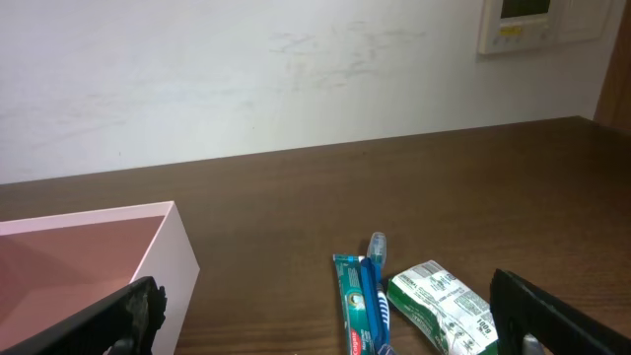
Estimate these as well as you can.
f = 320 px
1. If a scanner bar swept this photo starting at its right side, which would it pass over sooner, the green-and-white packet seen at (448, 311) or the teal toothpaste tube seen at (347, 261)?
The green-and-white packet.
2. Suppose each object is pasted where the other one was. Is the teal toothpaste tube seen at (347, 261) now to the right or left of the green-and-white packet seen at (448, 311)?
Right.
